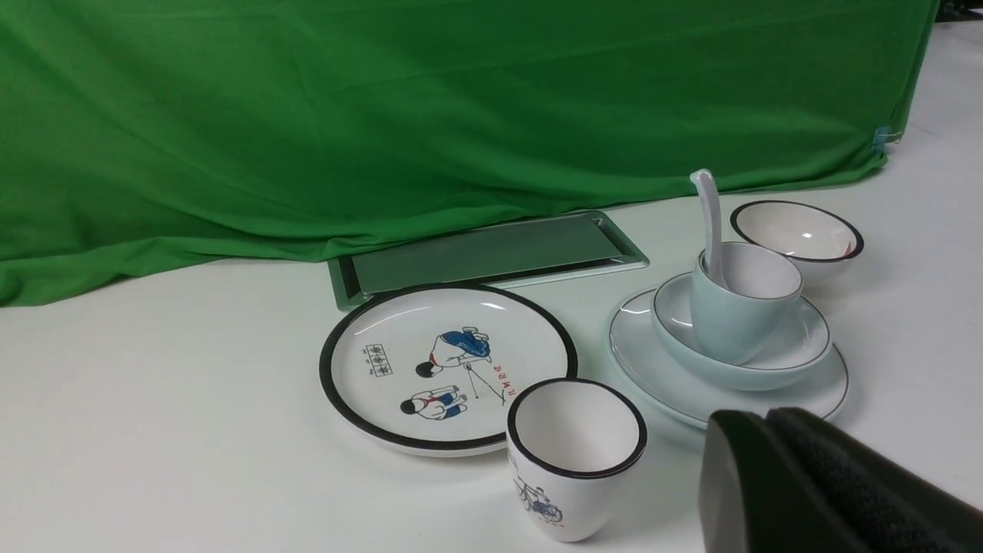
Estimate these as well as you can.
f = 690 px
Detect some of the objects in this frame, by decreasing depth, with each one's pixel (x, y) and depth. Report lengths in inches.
- metal tray: [577, 244]; 27.3 in
- white bowl with black rim: [819, 242]; 25.3 in
- green cloth: [138, 137]; 23.1 in
- white plate with black rim: [633, 346]; 21.5 in
- white plate with black rim: [434, 370]; 20.7 in
- light blue bowl: [802, 339]; 20.2 in
- light blue cup: [732, 325]; 19.5 in
- light blue spoon: [703, 179]; 19.5 in
- white cup with black rim: [575, 446]; 16.9 in

